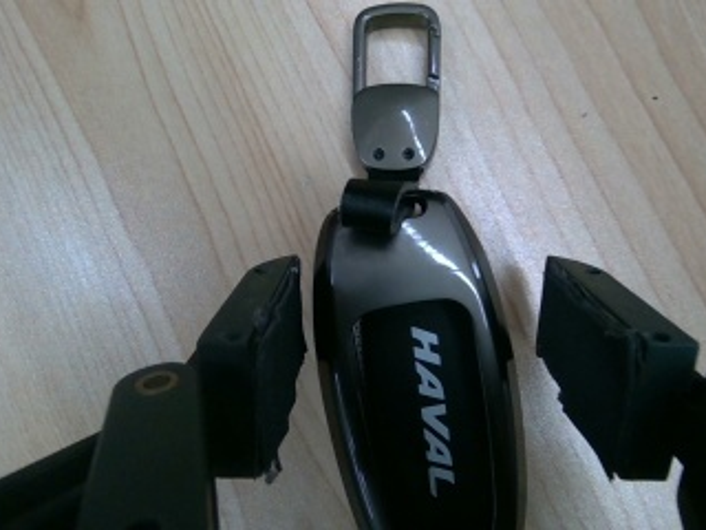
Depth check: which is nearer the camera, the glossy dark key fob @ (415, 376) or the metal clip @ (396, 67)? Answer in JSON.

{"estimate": "glossy dark key fob"}

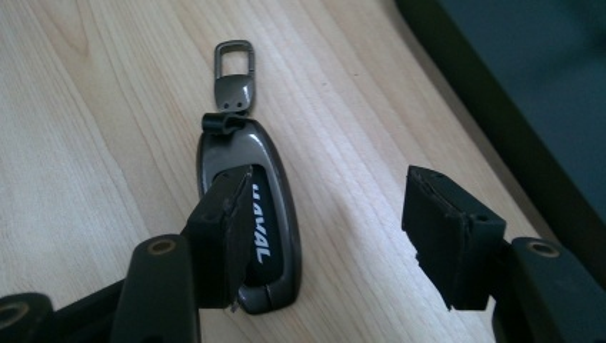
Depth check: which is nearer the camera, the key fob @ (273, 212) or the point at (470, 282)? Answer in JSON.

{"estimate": "point at (470, 282)"}

